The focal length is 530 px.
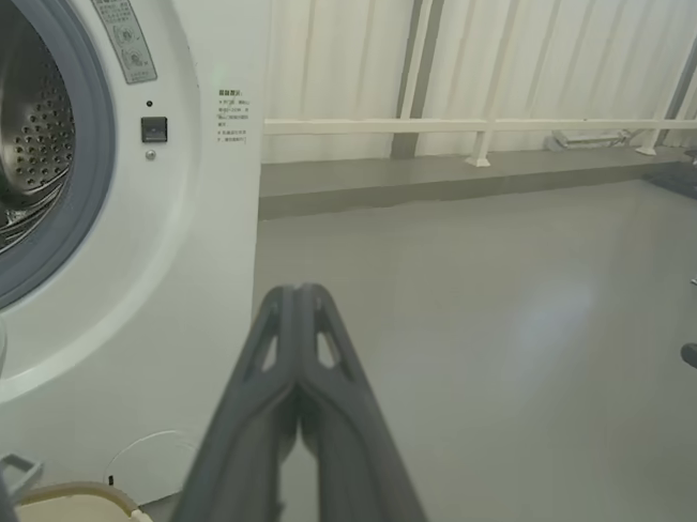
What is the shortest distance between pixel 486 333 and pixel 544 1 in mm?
1051

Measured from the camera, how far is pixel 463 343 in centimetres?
102.7

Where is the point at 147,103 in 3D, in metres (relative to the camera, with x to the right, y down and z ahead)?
(-0.165, -0.129, 0.420)

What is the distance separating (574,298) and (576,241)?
0.339 m

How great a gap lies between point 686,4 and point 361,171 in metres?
1.307

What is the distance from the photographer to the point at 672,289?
51.99 inches

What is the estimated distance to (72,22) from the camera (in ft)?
1.169

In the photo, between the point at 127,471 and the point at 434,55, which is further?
the point at 434,55

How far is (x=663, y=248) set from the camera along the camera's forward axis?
152.7 centimetres

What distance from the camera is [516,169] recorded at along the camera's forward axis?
1701 millimetres

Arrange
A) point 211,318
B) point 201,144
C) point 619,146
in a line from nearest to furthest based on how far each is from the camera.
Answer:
point 201,144 < point 211,318 < point 619,146

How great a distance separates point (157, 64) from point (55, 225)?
0.159 m

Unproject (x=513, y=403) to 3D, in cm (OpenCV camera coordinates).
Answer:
(26.0, 22.5, 89.8)

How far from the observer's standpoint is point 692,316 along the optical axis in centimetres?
121.9

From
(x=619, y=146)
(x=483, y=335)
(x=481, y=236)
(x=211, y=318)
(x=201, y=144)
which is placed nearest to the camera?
(x=201, y=144)

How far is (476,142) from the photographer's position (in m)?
1.672

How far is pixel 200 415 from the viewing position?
595 mm

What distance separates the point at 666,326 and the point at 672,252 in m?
0.428

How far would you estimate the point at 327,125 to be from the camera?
145.6cm

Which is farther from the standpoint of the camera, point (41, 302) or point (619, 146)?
point (619, 146)

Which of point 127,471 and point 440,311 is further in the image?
point 440,311

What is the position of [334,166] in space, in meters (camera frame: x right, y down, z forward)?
(-0.043, -0.292, 1.635)

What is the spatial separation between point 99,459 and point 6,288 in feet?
0.706
